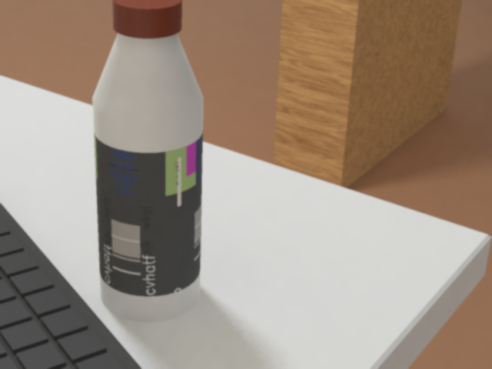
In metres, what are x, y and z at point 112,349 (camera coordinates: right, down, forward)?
(-0.059, 0.072, 0.418)

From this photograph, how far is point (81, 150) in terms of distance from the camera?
0.623m

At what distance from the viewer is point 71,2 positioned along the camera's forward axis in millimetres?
3218

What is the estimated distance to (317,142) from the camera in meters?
2.066

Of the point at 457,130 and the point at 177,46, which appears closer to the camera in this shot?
the point at 177,46

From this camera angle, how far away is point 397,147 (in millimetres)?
2306

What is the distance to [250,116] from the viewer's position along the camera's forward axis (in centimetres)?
243.6

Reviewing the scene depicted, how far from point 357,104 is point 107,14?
4.429ft

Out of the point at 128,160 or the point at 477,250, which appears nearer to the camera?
the point at 128,160

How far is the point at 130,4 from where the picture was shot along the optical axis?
1.315 feet

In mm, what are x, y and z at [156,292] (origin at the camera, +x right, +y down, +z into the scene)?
(-43, 51, 452)

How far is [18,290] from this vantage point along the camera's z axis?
1.482 feet

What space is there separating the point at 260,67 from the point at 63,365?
7.820 feet

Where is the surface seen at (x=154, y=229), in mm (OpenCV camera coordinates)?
(-42, 21, 436)

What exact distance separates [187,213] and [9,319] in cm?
9.4

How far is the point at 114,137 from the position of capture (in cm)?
41.8

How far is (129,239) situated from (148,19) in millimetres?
103

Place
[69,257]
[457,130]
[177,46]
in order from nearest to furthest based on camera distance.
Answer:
[177,46] < [69,257] < [457,130]

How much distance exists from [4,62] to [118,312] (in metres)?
2.363

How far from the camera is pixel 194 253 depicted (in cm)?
45.7

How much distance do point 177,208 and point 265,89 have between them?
218.3cm

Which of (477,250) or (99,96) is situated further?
(477,250)

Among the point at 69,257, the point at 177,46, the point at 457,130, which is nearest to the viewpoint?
the point at 177,46
